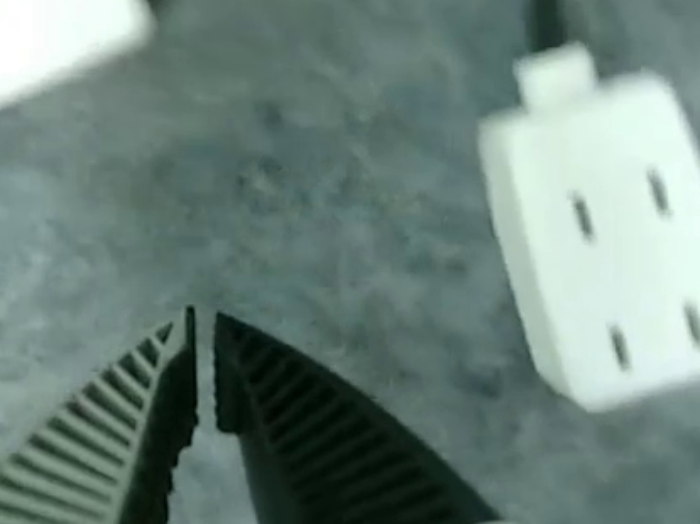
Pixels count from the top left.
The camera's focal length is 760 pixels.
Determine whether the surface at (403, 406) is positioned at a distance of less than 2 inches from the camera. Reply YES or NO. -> NO.
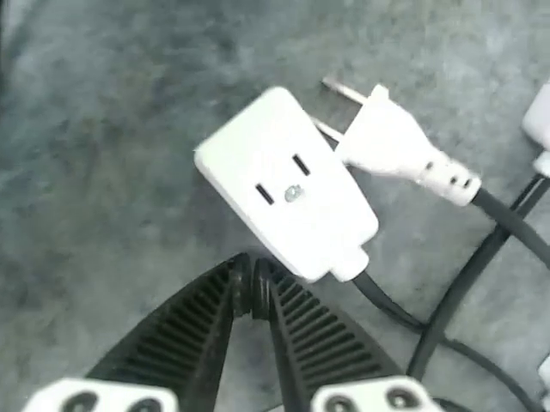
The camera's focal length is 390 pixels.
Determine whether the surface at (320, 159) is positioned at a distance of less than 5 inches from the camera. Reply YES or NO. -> YES.
